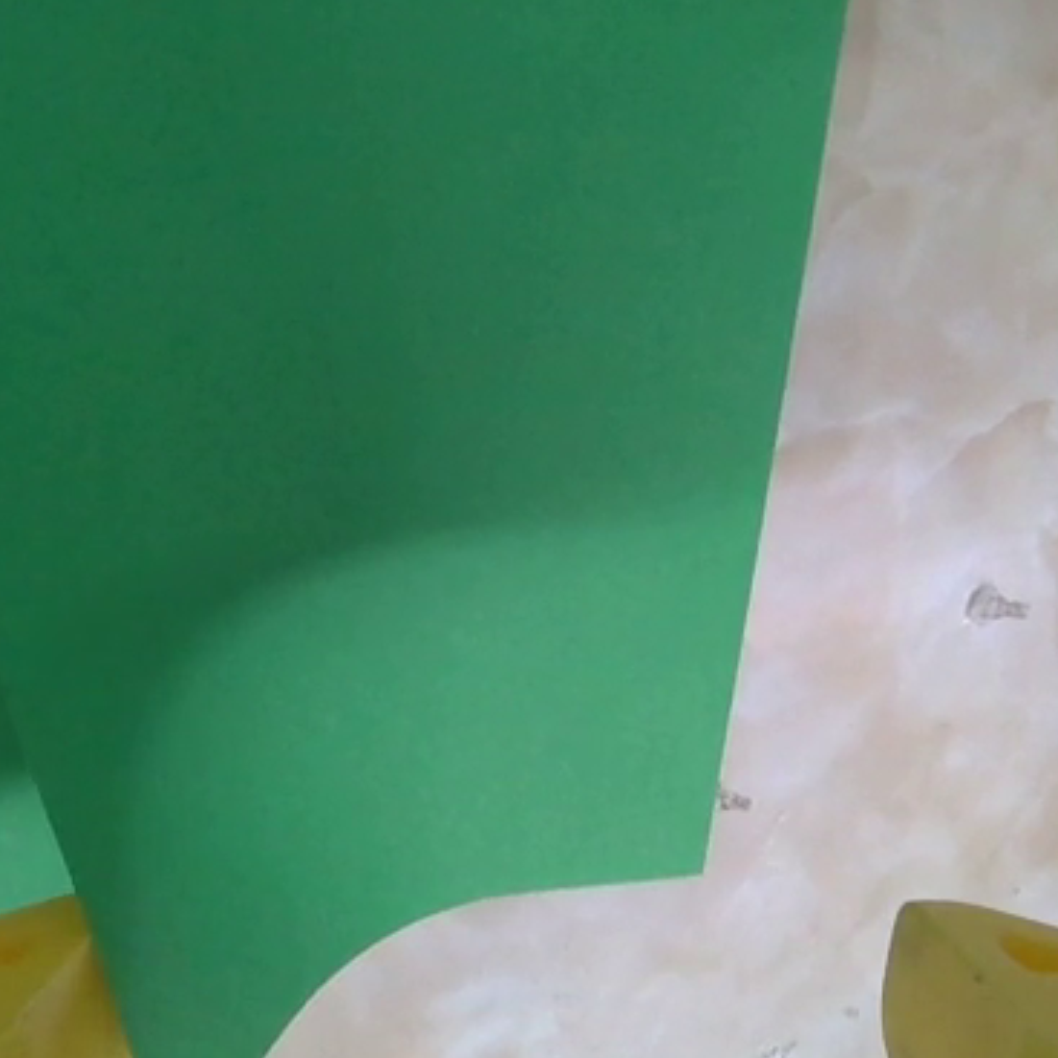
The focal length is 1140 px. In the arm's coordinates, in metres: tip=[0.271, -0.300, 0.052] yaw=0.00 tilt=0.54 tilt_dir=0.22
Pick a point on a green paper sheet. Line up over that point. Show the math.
Green paper sheet: at (341, 188)
Going straight down, the gripper lands at: (355, 751)
Gap right in the picture ≈ 0.002 m
Gap up in the picture ≈ 0.059 m
Picture right, in the arm's axes = (cos(yaw), sin(yaw)) = (cos(0.00), sin(0.00)) = (1.000, 0.000)
Picture up, in the arm's axes = (-sin(yaw), cos(yaw)) = (0.000, 1.000)
Move = gap right × picture right + gap up × picture up = 0.002 × (1.000, 0.000) + 0.059 × (0.000, 1.000) = (0.002, 0.059) m
Target = tip + move = (0.271, -0.300) + (0.002, 0.059) = (0.273, -0.241) m
Length of the move = √(0.002² + 0.059²) = 0.059 m
Lined up already (within 0.02 m)? 0.059 ≥ 0.02, so no
